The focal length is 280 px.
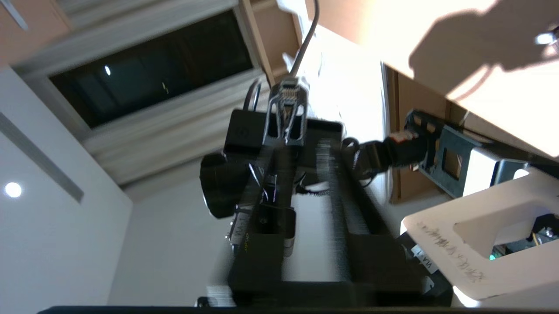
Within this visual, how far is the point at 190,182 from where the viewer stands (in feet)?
9.61

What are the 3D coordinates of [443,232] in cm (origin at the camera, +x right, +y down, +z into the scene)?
(21.0, 9.6, 36.3)

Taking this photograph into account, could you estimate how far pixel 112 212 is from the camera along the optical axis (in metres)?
2.52

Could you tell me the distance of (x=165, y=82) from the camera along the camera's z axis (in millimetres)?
2616

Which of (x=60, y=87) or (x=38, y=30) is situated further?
(x=60, y=87)

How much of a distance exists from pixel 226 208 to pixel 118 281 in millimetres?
2405

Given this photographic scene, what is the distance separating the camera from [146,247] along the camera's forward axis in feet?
7.90

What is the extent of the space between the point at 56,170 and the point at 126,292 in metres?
1.05

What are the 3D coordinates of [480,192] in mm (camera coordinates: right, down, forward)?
(293, 51, 412)

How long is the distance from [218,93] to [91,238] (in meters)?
1.54

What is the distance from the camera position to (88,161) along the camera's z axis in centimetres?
246.7

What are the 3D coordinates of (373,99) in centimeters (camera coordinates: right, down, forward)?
(51.3, -32.5, 156.9)

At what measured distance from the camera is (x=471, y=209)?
0.39 metres

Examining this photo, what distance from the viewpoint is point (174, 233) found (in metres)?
2.45

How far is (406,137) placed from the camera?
649 millimetres

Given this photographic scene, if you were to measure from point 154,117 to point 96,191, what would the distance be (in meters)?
0.80

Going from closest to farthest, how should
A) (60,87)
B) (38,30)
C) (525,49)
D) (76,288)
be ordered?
(525,49) → (38,30) → (76,288) → (60,87)

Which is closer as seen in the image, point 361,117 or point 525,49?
point 525,49

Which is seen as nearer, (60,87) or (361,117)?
(361,117)

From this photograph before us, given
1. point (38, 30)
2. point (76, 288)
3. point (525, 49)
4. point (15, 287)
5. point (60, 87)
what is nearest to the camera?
point (525, 49)

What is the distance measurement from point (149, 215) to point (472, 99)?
2.82 meters

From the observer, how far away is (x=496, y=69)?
37.7 centimetres

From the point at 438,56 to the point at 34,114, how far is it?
8.714ft
